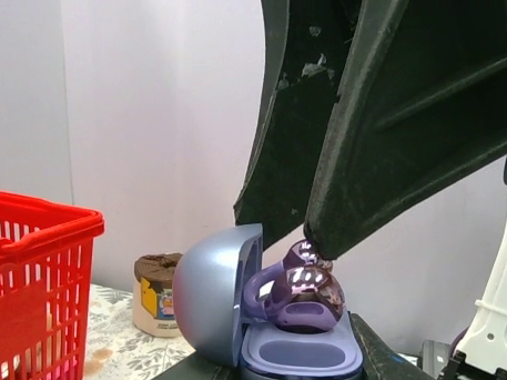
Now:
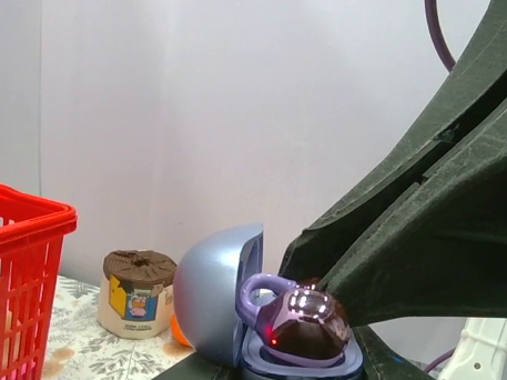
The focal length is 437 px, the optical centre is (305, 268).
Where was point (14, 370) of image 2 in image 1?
[58, 367]
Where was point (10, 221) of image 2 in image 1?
[45, 229]
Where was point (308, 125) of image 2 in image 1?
hidden
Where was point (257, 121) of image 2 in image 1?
hidden
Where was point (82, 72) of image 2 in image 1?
[103, 91]
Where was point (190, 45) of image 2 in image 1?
[199, 54]
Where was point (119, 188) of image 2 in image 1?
[144, 197]
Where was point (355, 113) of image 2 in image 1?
hidden
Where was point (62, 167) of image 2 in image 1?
[92, 182]
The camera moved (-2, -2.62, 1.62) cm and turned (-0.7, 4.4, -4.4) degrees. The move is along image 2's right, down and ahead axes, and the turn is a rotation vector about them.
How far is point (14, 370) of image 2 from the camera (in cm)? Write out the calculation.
In image 1: (58, 367)
Lens distortion: small
With the camera's turn undone = (58, 367) rotated by (0.7, -4.4, 4.4) degrees = (5, 345)
Parallax in y = 345 − 370 = -25 px
Pixels from centre = 345 − 268 = 77 px
Depth = (focal length × move down − pixels from centre × move ahead) / parallax = (437 × (-2.62) − 77 × 1.62) / (-25) = (-1144.94 − 124.74) / (-25) = -1269.68 / (-25) = 50.8 cm
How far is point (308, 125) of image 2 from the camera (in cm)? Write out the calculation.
In image 1: hidden, so can't triangulate
Depth ≈ 70.3 cm
